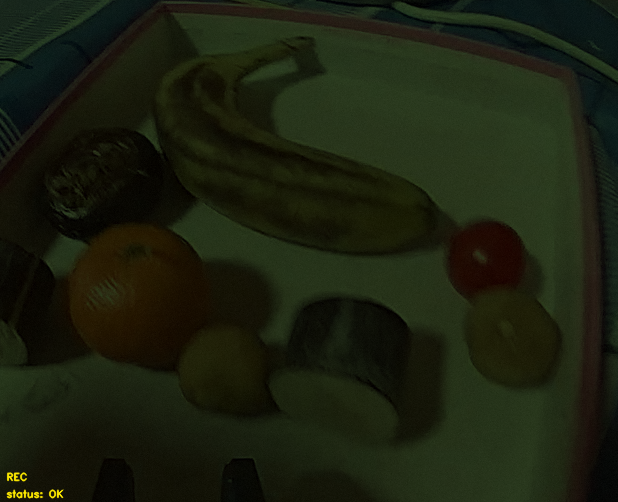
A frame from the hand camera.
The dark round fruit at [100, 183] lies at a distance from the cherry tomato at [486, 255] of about 12.1 cm.
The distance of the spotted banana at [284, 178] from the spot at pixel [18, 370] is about 9.9 cm.
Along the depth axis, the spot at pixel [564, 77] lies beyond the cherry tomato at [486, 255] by 5.3 cm.
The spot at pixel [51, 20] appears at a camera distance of 31.5 cm.
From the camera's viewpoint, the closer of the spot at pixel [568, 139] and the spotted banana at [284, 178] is the spotted banana at [284, 178].
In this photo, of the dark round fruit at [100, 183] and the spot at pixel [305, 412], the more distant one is the dark round fruit at [100, 183].
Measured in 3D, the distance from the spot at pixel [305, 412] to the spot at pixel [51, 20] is 29.8 cm.
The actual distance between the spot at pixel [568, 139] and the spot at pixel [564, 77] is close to 3.3 cm.
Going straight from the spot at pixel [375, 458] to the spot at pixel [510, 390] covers 4.5 cm.
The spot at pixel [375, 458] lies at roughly 14.4 cm from the camera.
